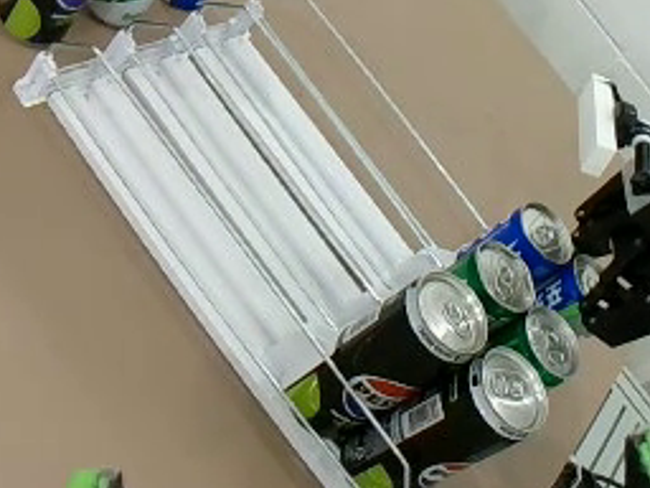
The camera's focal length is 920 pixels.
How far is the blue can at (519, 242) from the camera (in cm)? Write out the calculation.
Physical span ≈ 4.8 cm
Edges: (504, 222), (545, 277)
Span in pixels = √((545 - 504)² + (277 - 222)²) = 69 px
Distance from the camera = focal length × physical span / span in pixels = 920 × 4.8 / 69 = 64.0 cm
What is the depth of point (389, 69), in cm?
89.6
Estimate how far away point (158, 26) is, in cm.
70.9
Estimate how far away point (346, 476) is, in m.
0.575
